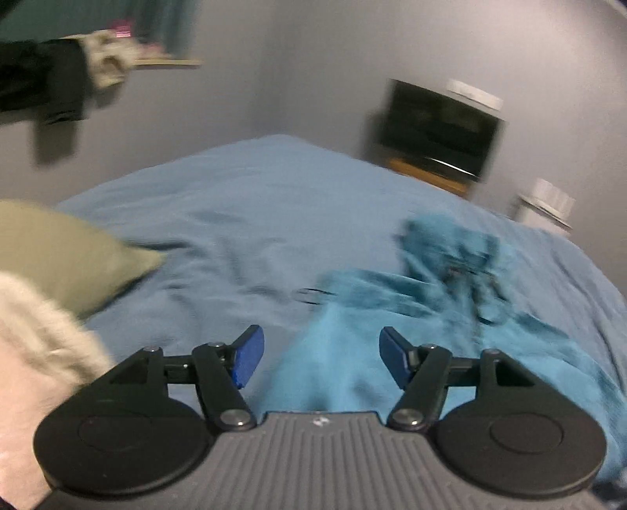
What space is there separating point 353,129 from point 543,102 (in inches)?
61.30

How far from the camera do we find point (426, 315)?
43.0 cm

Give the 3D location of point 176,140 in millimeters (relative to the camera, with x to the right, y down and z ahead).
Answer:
(-1002, -870, 1764)

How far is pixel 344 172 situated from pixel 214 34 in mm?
1637

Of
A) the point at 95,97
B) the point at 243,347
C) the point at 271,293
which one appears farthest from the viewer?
the point at 95,97

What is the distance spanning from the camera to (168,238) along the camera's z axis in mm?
463

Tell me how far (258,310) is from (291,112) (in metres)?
2.335

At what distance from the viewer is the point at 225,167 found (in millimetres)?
833

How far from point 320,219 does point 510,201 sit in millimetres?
1903

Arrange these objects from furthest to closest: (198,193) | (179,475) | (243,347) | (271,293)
(198,193) > (271,293) > (243,347) > (179,475)

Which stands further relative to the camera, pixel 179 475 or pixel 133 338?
pixel 133 338

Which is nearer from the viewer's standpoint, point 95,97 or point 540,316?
point 540,316

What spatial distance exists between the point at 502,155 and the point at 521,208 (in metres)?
0.413

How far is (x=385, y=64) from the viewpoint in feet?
6.047

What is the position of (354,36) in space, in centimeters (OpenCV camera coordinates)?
(27.8, -181.5, 182.0)

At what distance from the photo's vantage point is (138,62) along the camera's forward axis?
3.827 feet

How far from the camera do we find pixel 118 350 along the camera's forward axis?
0.921ft

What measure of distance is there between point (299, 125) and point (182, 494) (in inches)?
102.87

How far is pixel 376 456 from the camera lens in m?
0.049

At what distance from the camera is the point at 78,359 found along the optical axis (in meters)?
0.197

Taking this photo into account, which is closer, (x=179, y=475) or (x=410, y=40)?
(x=179, y=475)

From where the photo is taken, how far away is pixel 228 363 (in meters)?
0.101

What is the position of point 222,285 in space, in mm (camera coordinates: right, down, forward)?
(-153, 32, 449)
